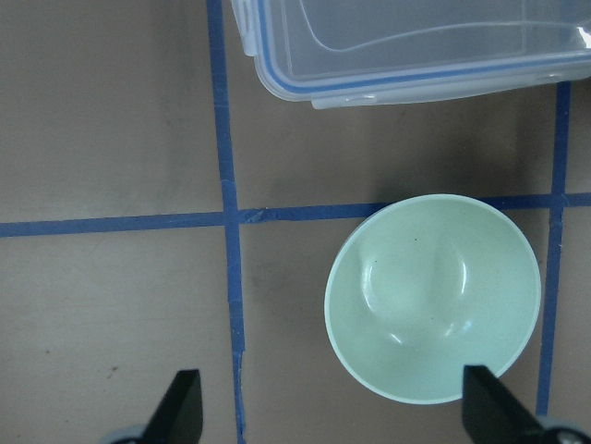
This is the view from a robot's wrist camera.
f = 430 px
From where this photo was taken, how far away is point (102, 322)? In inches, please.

12.4 in

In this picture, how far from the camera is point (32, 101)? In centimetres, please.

28.4 cm

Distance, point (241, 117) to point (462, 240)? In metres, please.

0.175 m

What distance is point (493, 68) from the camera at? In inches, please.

8.6 in

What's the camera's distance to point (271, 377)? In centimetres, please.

32.8 cm

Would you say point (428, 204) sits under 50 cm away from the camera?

yes

